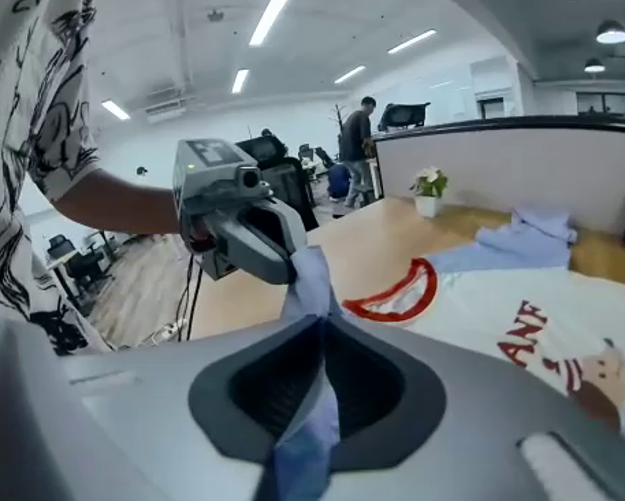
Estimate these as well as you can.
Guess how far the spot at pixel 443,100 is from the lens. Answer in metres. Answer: ~3.48 metres
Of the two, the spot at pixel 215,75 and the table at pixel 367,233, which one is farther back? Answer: the spot at pixel 215,75
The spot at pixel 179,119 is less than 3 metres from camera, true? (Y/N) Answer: N
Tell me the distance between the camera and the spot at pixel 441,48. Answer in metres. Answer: ~2.78 metres
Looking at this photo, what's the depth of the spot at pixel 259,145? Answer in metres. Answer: ~1.01 metres
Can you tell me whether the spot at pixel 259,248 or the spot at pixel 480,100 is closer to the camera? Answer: the spot at pixel 259,248
